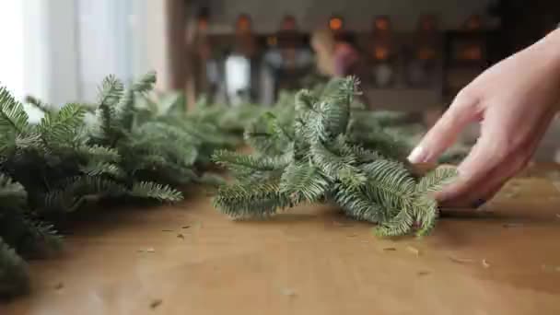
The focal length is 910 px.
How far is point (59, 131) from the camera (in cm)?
98.1
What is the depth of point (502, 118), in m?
1.00
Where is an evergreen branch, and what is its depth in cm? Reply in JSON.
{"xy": [250, 200], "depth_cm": 101.7}
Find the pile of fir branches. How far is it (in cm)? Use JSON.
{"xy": [332, 164], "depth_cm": 102.6}
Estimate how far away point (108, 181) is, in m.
1.06
